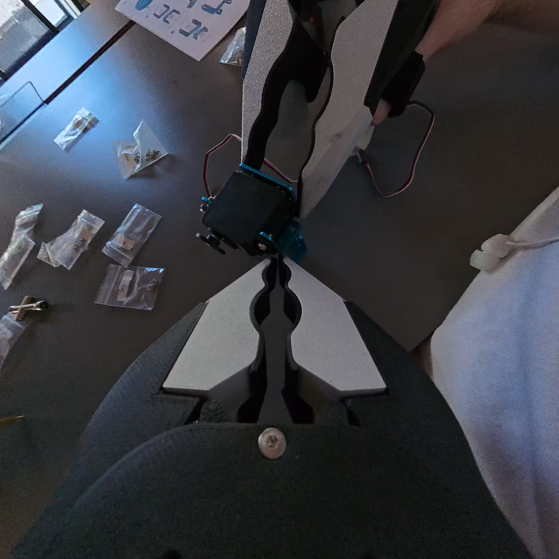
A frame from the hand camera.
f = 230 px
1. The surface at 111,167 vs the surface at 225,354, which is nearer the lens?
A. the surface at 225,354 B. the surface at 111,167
A
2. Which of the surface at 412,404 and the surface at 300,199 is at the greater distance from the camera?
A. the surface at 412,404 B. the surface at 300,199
B
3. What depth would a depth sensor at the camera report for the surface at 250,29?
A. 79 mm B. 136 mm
B
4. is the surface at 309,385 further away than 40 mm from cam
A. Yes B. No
A
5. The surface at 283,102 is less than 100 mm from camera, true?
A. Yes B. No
B
